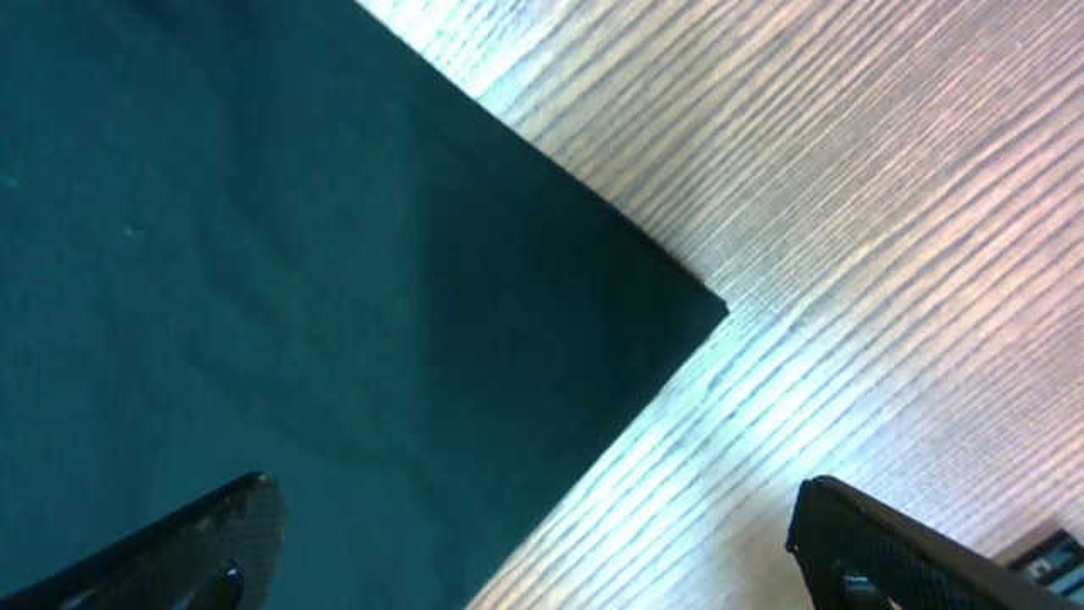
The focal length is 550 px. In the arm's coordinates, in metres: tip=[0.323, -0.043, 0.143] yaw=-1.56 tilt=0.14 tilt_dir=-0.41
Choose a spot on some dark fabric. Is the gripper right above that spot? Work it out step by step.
Dark fabric: pixel (329, 299)
Going straight down, the gripper lands at: (519, 279)
Gap right in the image ~ -0.083 m
Gap up in the image ~ -0.008 m
Image right, in the arm's axes = (cos(yaw), sin(yaw)) = (cos(-1.56), sin(-1.56)) = (0.011, -1.000)
Image up, in the arm's axes = (-sin(yaw), cos(yaw)) = (1.000, 0.011)
Move = gap right * image right + gap up * image up = -0.083 * (0.011, -1.000) + (-0.008) * (1.000, 0.011) = (-0.009, 0.083) m
New position = tip + move = (0.323, -0.043) + (-0.009, 0.083) = (0.314, 0.040) m
Distance to move = sqrt((-0.009)**2 + 0.083**2) = 0.083 m
Lined up (within 0.02 m)? 0.083 >= 0.02, so no
